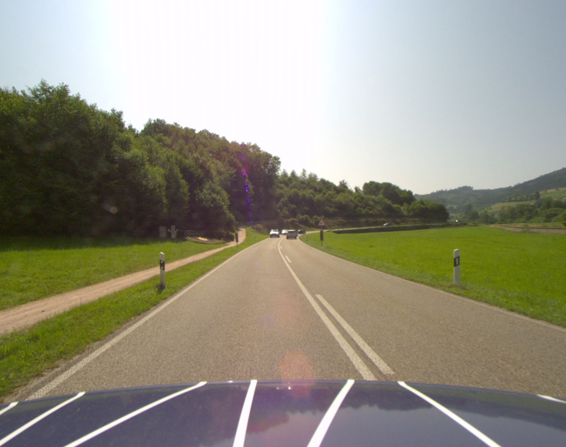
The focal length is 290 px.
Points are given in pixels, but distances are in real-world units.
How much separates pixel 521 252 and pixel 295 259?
54.3 ft

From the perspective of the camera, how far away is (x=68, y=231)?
27048mm

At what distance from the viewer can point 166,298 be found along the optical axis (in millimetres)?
7079

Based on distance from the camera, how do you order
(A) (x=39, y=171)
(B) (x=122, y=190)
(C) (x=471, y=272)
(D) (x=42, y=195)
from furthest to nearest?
(B) (x=122, y=190)
(A) (x=39, y=171)
(D) (x=42, y=195)
(C) (x=471, y=272)

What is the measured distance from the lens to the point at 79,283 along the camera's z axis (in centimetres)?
909

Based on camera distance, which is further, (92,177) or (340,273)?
(92,177)

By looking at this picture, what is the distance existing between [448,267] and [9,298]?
707 inches

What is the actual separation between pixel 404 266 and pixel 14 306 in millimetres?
16194

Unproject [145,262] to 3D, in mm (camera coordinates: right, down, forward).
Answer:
(-7914, 2230, 15448)

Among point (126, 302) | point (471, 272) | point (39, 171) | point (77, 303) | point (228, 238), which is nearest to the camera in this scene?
point (126, 302)

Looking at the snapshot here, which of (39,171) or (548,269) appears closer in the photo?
(548,269)

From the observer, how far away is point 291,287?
8722 mm

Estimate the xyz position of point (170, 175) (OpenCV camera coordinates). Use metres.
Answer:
(-17.02, -7.10, 41.50)

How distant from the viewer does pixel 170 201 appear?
37.4 m

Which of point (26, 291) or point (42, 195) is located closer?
point (26, 291)

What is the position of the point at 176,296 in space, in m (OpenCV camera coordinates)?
(-2.97, 2.00, 7.45)

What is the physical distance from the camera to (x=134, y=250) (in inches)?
882

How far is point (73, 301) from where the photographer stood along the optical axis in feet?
23.7

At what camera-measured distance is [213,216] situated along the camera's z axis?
45191mm

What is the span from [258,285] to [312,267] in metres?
4.79

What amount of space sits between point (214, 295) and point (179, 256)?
522 inches

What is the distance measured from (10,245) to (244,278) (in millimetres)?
20616

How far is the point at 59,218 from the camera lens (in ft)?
77.8
